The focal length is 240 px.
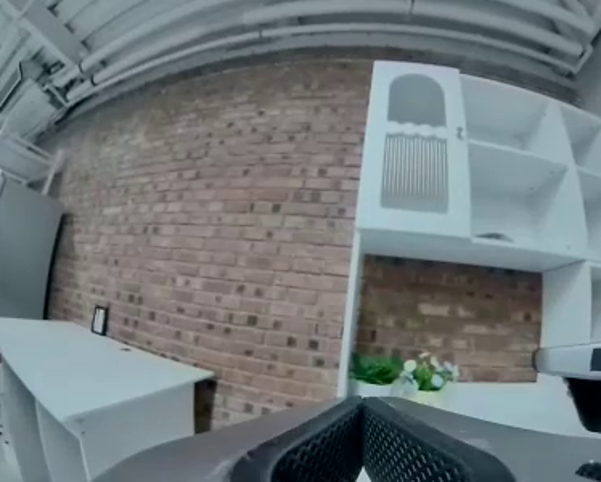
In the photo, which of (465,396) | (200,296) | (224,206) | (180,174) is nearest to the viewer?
(465,396)

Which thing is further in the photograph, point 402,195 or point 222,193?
point 222,193

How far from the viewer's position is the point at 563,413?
0.333 meters

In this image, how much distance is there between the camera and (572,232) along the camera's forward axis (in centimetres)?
46.5

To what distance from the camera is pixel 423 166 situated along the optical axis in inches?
23.80

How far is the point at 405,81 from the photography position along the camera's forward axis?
0.707 m

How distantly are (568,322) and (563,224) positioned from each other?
328 mm

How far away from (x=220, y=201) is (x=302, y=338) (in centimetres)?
70.9

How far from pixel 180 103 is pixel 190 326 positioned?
4.416 feet

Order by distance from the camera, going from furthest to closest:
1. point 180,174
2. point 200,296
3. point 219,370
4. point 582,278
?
point 180,174 > point 200,296 > point 219,370 > point 582,278

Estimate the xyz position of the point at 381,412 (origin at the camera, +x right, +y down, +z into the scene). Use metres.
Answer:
(0.031, 0.070, 0.080)

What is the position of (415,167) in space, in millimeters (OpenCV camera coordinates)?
(304, -209, 610)

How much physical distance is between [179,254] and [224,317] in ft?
1.253

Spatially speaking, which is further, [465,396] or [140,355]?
[140,355]

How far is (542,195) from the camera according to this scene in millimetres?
635

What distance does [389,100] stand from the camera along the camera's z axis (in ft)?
2.277

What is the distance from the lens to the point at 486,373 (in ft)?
2.086

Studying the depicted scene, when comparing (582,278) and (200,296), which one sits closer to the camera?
(582,278)

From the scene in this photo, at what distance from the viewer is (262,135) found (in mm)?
1186

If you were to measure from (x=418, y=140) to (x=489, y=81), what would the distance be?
444 mm

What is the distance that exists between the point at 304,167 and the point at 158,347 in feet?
3.437

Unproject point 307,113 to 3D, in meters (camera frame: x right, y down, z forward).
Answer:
(0.017, -0.628, 1.161)

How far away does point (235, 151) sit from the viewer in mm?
1200
